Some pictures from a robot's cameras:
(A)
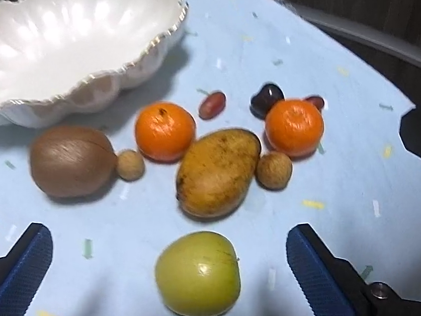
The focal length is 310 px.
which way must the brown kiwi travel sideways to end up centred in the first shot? Right
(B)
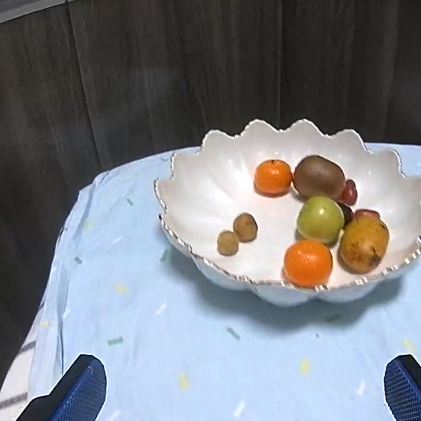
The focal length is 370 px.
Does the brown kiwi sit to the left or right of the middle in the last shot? Right
